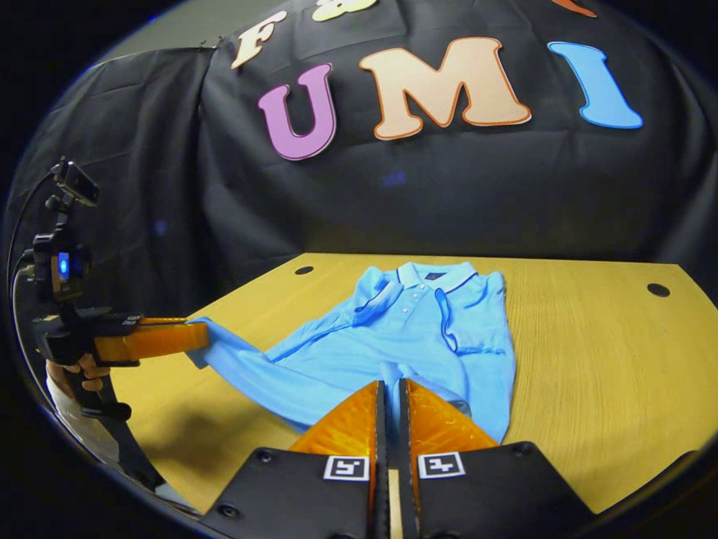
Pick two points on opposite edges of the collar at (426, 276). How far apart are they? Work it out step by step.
Actual size ~ 15.1 cm
Opposite edges: (398, 277), (470, 276)
Apparent size = sqrt((470 - 398)**2 + (277 - 276)**2) = 72 px
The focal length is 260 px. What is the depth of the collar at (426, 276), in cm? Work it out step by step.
Distance = focal length * actual size / apparent size = 260 * 15.1 / 72 = 54.5 cm
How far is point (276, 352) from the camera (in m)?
0.34
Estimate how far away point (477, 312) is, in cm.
38.5
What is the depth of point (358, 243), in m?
0.72
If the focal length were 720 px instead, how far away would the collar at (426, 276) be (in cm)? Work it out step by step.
Distance = focal length * actual size / apparent size = 720 * 15.1 / 72 = 151.0 cm
